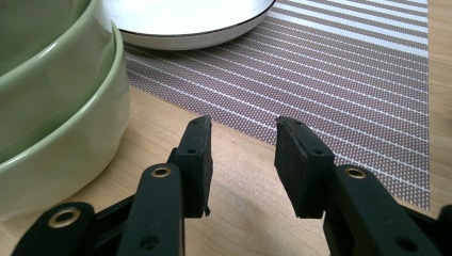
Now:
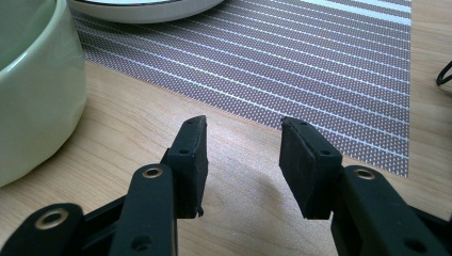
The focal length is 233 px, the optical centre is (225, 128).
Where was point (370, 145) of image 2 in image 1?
[390, 176]
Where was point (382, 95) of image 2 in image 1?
[401, 126]
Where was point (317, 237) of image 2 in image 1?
out of view
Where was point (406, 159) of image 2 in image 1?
[426, 191]
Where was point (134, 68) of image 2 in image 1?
[166, 93]
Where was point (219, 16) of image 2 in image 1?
[244, 44]
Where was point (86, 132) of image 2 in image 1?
[124, 153]
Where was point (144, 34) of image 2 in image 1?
[176, 60]
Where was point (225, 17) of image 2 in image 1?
[250, 45]
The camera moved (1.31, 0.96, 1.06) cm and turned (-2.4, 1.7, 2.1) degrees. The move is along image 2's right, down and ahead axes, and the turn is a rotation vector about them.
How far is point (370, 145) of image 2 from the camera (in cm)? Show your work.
Match in image 1: (390, 176)
Lens distortion: small
With the camera's turn undone = (390, 176) rotated by (2.4, -1.7, -2.1) degrees = (380, 159)
Disparity in y = 159 - 145 = 14 px
Pixels from centre = 159 - 128 = 31 px
Depth = (focal length × move down - pixels from centre × move ahead) / disparity = (233 × 0.96 - 31 × 1.06) / 14 = (223.68 - 32.86) / 14 = 190.82 / 14 = 13.6 cm
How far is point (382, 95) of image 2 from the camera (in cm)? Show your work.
Match in image 1: (401, 126)
Lens distortion: small
With the camera's turn undone = (401, 126) rotated by (2.4, -1.7, -2.1) degrees = (390, 110)
Disparity in y = 110 - 95 = 15 px
Pixels from centre = 110 - 128 = -18 px
Depth = (focal length × move down - pixels from centre × move ahead) / disparity = (233 × 0.96 - (-18) × 1.06) / 15 = (223.68 - (-19.08)) / 15 = 242.76 / 15 = 16.2 cm
